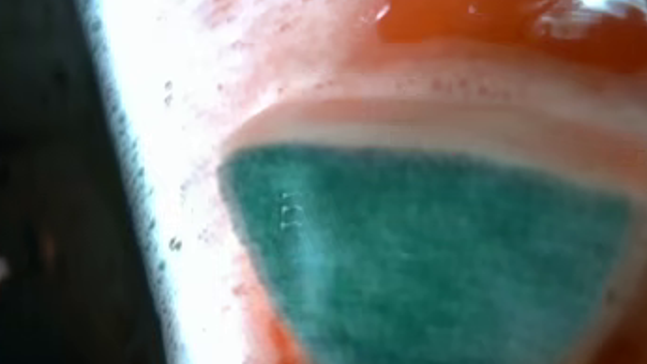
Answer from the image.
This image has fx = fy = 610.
the point at 321,2 depth value: 0.092 m
deeper object, the point at 143,66 vs the point at 361,248: the point at 143,66
the point at 421,261 depth value: 0.075 m
the point at 308,66 camera depth: 0.095 m
camera-to-point at 49,166 distance: 0.099 m
the point at 370,72 depth value: 0.087 m
